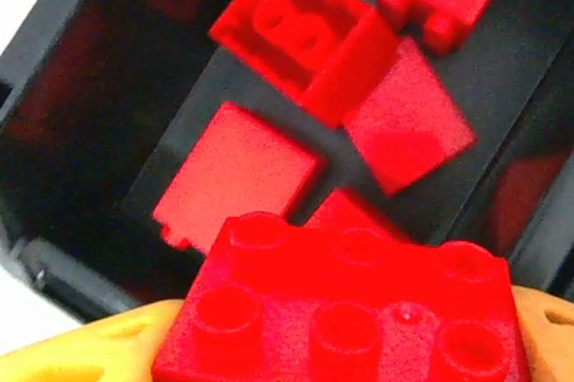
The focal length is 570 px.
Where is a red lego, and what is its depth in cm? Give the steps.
Position in the image: (355, 342)
Edges: (168, 336), (520, 336)
Size in the image = 520 - 168 = 352 px
Actual size ≈ 4.6 cm
Distance = focal length · actual size / size in the image = 570 · 4.6 / 352 = 7.4 cm
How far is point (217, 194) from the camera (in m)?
0.157
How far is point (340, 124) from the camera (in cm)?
17.6
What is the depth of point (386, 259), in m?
0.084
